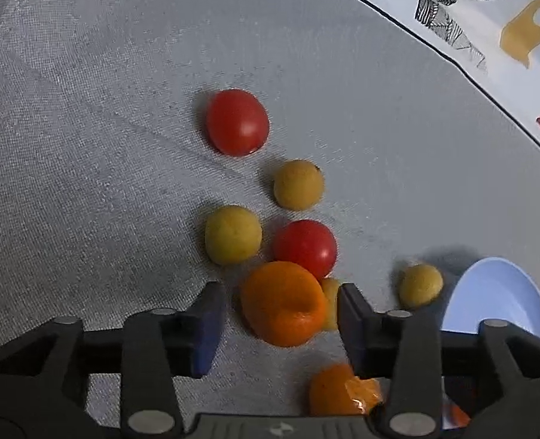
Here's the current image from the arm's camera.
### Report the point-to-point distance between the surface at (6, 302) and the surface at (341, 22).
A) 80.0 centimetres
B) 48.7 centimetres
C) 29.6 centimetres
D) 18.0 centimetres
C

### Check whether the surface at (432, 393) lies at a greater depth than the surface at (6, 302).
A) No
B) Yes
A

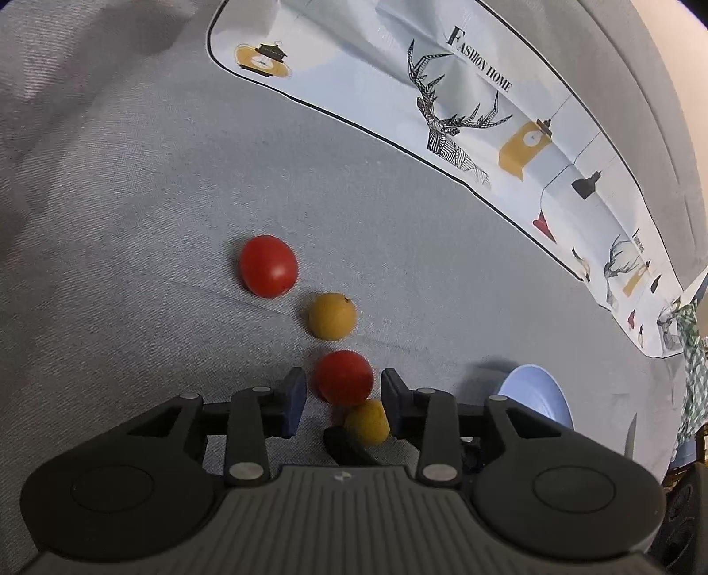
### Report the point-to-point distance between the surface at (321, 225) and the surface at (280, 173).
A) 6.9 centimetres
B) 4.8 centimetres
B

### Check whether the surface at (108, 137) lies at a greater depth than the surface at (321, 225).
A) Yes
B) No
B

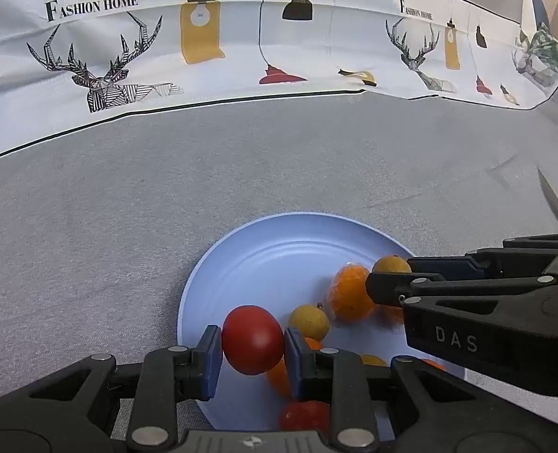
### Report the point-to-point distance between the surface at (63, 210) and the surface at (77, 225).
A) 4.5 centimetres
B) 2.3 centimetres
C) 1.2 centimetres
B

### Check whether the surface at (348, 382) lies at a greater depth than the surface at (432, 347).
A) Yes
B) No
B

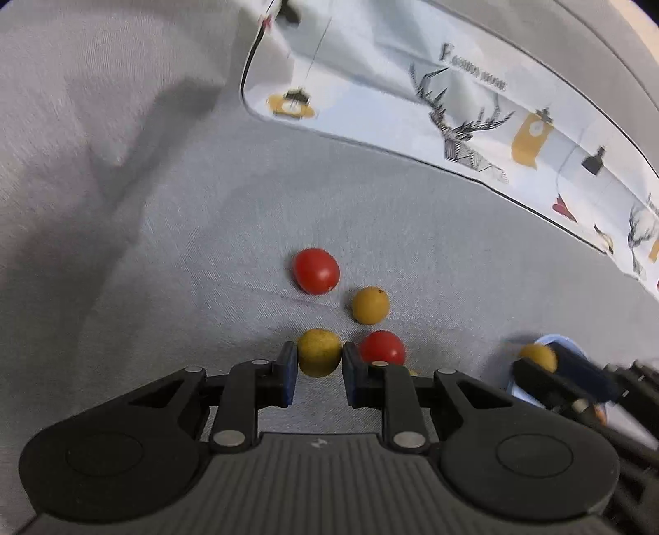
### Report the point-to-point distance between the surface at (146, 107) and the surface at (511, 59).
A) 33.4 centimetres
B) 48.6 centimetres
B

### Check whether the surface at (146, 107) lies at a greater depth than the surface at (293, 415).
A) Yes
B) No
B

